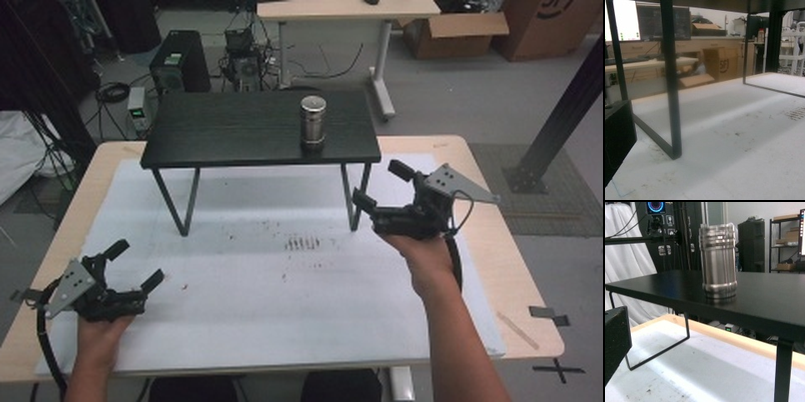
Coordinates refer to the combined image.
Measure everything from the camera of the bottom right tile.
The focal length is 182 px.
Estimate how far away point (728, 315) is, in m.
0.17
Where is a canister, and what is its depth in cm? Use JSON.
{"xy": [717, 263], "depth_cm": 19.8}
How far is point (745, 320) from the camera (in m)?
0.16
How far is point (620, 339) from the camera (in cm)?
8.2
